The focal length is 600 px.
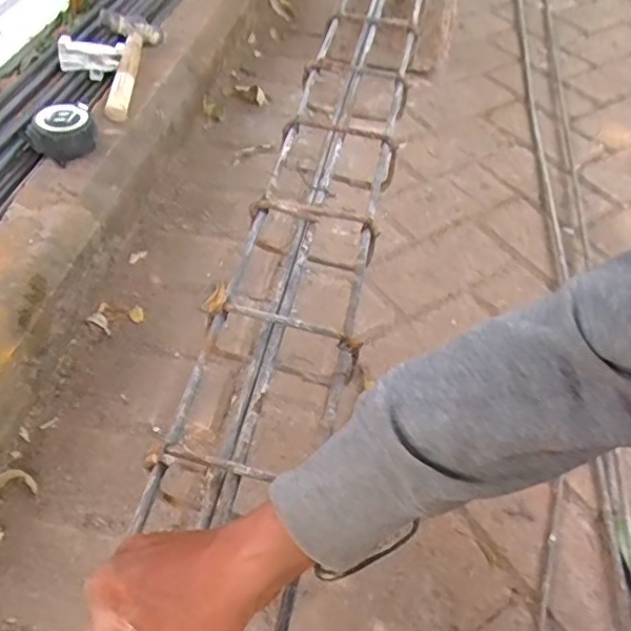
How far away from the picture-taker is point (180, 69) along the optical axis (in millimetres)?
912

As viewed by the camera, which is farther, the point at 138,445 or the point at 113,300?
the point at 113,300

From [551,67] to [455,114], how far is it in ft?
0.834

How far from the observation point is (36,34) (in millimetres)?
997

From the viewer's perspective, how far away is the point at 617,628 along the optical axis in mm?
532

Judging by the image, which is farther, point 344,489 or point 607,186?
point 607,186

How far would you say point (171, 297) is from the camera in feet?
2.530

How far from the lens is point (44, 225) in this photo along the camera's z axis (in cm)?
67.2

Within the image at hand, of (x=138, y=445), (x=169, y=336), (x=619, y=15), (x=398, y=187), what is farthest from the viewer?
(x=619, y=15)

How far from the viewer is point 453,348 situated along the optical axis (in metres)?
0.327

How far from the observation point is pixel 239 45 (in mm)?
1093

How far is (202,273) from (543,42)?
884 mm

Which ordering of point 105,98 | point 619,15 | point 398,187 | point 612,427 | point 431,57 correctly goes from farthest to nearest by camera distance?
point 619,15 > point 431,57 > point 398,187 > point 105,98 > point 612,427

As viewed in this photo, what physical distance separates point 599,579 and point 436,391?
1.226 ft

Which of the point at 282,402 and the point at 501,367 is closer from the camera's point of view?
the point at 501,367

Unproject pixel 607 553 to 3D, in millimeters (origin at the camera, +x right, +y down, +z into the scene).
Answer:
(278, 227, 574)

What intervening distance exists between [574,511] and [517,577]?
0.306ft

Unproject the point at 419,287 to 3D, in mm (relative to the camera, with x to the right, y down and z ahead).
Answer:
(135, -36, 786)

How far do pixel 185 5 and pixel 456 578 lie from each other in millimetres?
961

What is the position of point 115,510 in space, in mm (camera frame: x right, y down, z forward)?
(-198, 193, 594)

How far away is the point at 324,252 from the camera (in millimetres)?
843

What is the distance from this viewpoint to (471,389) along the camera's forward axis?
12.28 inches

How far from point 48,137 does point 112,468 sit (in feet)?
1.296
